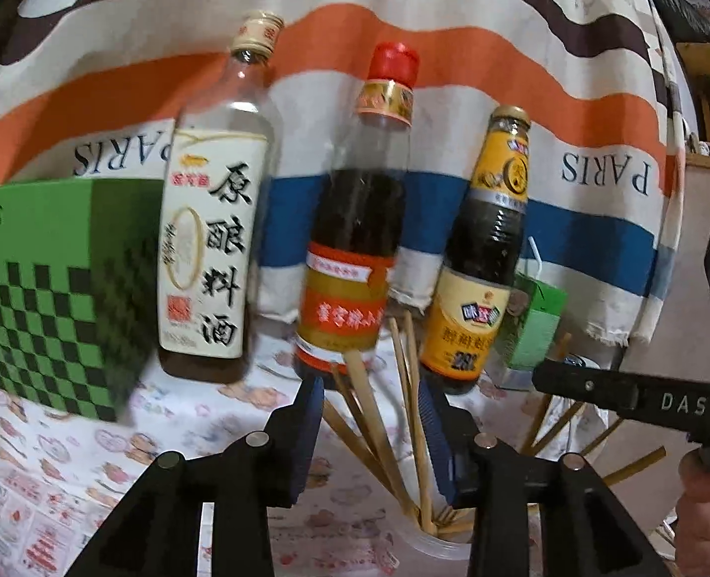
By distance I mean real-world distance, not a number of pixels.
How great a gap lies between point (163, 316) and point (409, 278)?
186mm

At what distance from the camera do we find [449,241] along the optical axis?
232 millimetres

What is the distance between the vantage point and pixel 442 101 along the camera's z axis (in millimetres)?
203

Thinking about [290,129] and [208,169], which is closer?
[208,169]

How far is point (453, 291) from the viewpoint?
0.224 meters

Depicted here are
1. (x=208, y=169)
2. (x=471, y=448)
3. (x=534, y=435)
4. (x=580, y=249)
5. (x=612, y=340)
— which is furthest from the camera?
(x=580, y=249)

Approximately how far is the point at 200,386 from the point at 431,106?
271mm

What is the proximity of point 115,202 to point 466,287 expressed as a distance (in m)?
0.232

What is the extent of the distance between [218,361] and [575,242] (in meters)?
0.356

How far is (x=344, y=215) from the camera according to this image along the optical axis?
18.9cm

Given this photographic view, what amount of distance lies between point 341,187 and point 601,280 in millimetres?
251

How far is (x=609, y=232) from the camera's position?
0.215m

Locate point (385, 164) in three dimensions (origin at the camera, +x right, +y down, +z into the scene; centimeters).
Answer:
(2.0, -8.1, 18.8)

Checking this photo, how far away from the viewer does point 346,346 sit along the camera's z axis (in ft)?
0.672

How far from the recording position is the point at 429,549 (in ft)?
0.445

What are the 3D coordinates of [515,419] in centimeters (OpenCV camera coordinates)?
(15.5, 12.5, 24.7)

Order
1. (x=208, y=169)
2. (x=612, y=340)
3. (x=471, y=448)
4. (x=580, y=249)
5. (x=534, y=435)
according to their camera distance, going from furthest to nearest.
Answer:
(x=580, y=249)
(x=612, y=340)
(x=534, y=435)
(x=208, y=169)
(x=471, y=448)

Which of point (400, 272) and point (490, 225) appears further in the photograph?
point (400, 272)

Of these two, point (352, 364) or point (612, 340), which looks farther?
point (612, 340)

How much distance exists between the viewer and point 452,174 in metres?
0.215

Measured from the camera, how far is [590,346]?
0.335 m

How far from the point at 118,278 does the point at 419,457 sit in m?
0.211

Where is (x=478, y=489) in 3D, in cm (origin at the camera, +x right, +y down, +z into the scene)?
(3.2, 5.2, 6.2)
